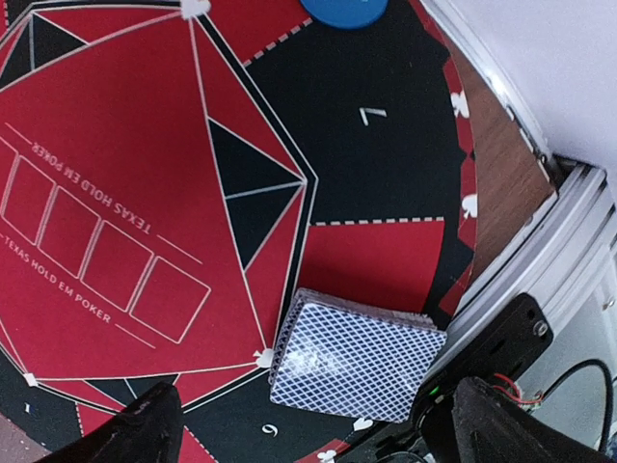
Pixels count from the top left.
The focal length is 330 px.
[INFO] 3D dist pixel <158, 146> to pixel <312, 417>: 197mm.
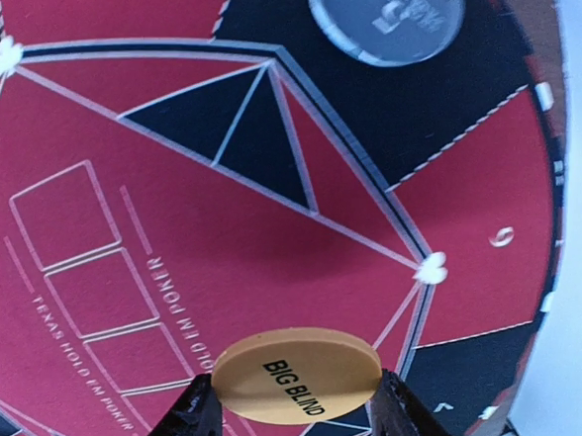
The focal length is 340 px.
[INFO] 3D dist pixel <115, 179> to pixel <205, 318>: 69mm.
